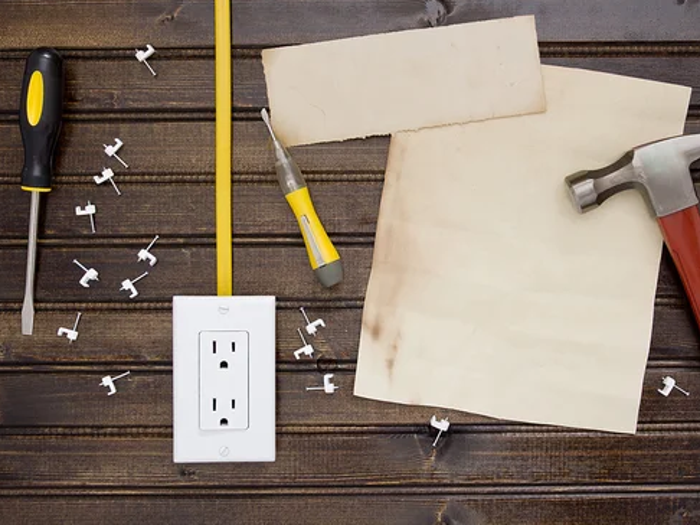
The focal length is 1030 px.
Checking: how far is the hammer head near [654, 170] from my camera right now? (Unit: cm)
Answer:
around 69.8 centimeters
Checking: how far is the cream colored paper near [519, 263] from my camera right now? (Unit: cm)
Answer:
around 71.8 centimeters
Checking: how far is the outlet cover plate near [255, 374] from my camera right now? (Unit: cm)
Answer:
around 70.9 centimeters
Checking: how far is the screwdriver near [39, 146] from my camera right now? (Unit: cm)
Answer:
around 70.4 centimeters
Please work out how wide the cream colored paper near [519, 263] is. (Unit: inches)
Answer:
around 8.0 inches
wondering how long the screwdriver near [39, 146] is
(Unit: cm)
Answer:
around 19.5 centimeters
